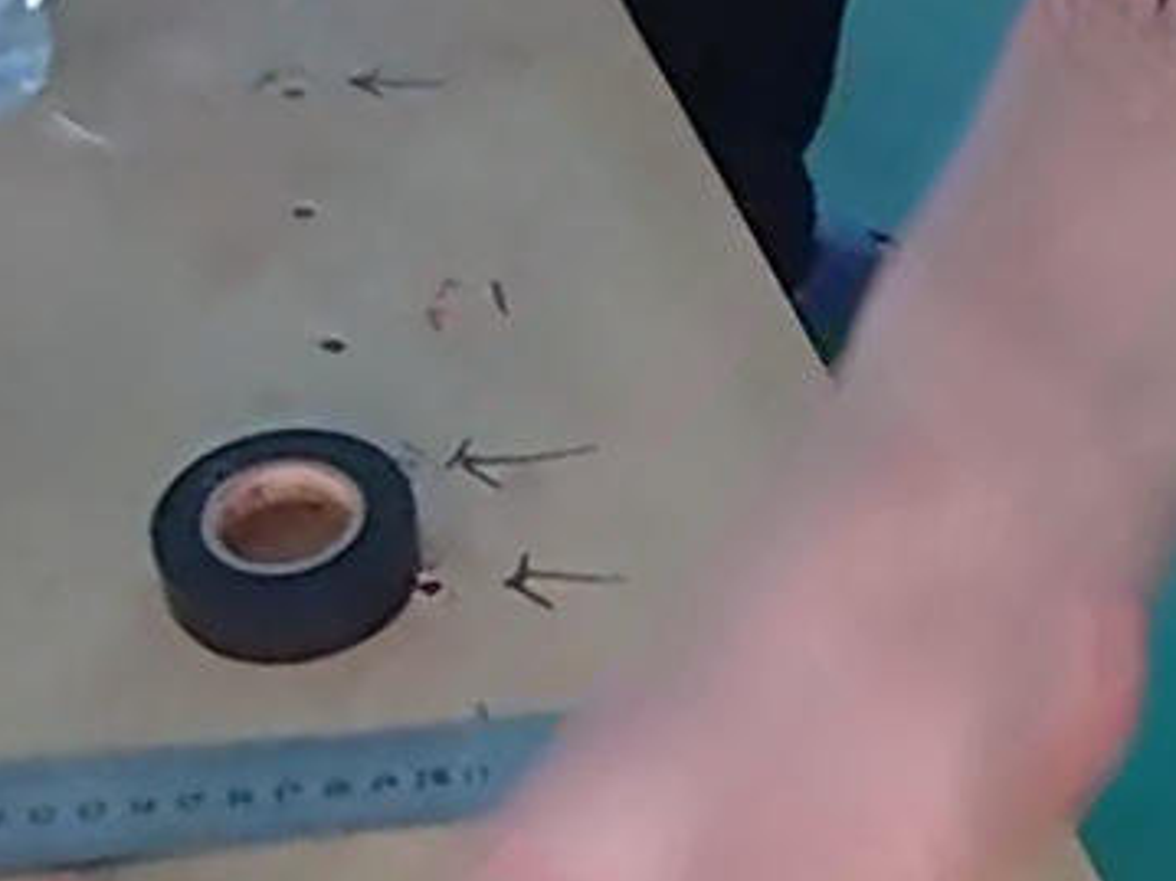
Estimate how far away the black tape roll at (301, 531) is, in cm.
44.7
